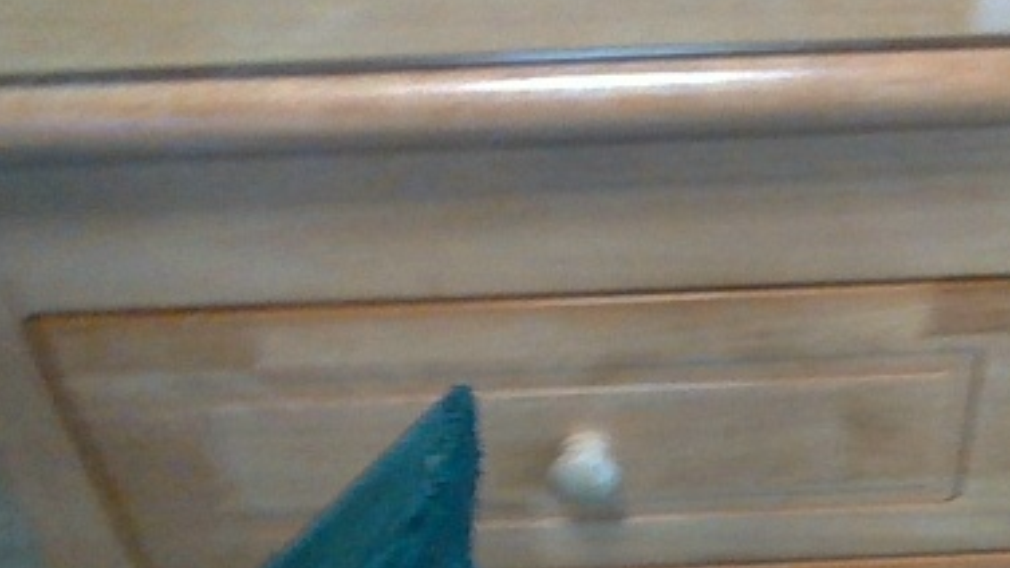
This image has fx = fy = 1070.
Which way must the drawer at (839,421) move to reach the knob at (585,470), left or right? Answer: left
Is the measured width of the knob below 2 inches? Answer yes or no. Answer: yes
